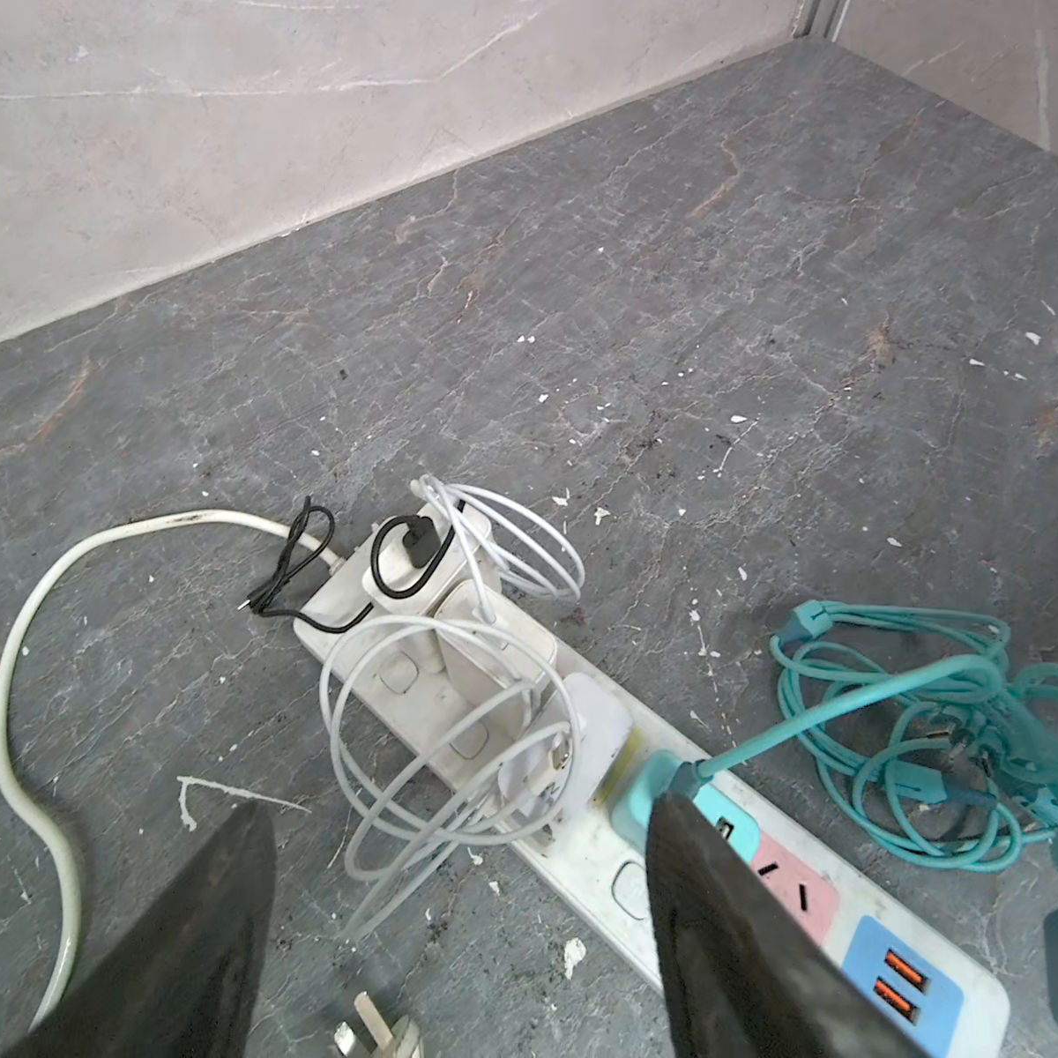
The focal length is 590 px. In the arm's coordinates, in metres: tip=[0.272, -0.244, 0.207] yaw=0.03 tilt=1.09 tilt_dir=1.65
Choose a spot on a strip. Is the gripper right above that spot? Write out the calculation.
Strip: at (585, 843)
Where the gripper would land: (492, 910)
Error right in the picture ≈ 0.039 m
Error up in the picture ≈ 0.019 m
Picture right, in the arm's axes = (cos(yaw), sin(yaw)) = (cos(0.03), sin(0.03)) = (1.000, 0.030)
Picture up, in the arm's axes = (-sin(yaw), cos(yaw)) = (-0.030, 1.000)
Move = error right * picture right + error up * picture up = 0.039 * (1.000, 0.030) + 0.019 * (-0.030, 1.000) = (0.038, 0.020) m
Goal = tip + move = (0.272, -0.244) + (0.038, 0.020) = (0.310, -0.224) m
Length of the move = sqrt(0.038^2 + 0.020^2) = 0.043 m
Lined up (within 0.02 m)? 0.043 >= 0.02, so no
